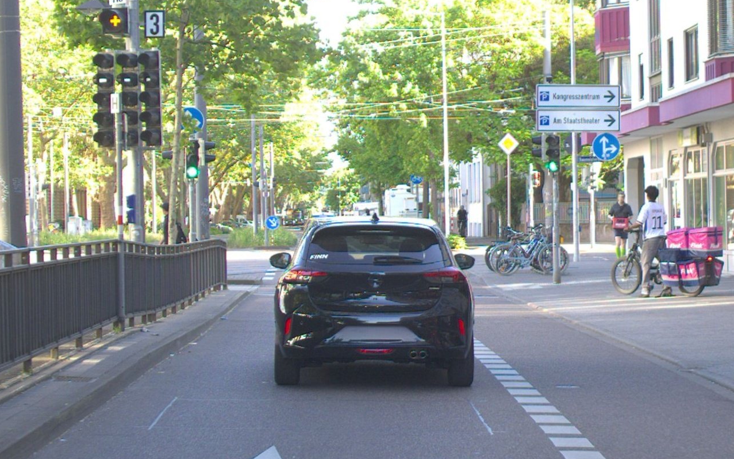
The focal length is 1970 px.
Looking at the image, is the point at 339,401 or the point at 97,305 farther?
the point at 97,305

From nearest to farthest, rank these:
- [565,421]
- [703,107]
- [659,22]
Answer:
[565,421], [703,107], [659,22]

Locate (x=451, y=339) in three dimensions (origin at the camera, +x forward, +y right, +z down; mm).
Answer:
(15693, 675, 872)

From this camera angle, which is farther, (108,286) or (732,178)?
(732,178)

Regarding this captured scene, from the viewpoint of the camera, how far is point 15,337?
558 inches

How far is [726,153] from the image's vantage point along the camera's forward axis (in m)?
44.2

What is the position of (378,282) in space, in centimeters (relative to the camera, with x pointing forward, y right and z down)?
(1586, 9, 43)

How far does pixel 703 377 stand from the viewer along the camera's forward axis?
1815 cm

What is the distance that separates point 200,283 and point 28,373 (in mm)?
13654

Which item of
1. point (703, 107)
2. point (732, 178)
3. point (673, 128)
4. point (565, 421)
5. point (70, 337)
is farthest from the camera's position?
point (673, 128)

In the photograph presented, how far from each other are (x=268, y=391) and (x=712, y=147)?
105 ft

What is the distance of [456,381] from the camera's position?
56.7ft

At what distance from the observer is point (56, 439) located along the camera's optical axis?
39.7 feet

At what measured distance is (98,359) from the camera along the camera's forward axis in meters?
17.2

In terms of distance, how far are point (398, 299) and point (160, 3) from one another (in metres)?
18.8

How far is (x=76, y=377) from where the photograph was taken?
15.7 meters

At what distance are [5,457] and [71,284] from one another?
6087 millimetres

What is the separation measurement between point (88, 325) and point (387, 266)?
335 cm

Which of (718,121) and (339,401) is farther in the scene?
(718,121)

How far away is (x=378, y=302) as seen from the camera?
51.9ft

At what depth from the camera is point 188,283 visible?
27.3 metres

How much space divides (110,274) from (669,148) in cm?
3534

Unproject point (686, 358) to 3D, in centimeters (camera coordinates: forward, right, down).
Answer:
(2008, 326, 130)
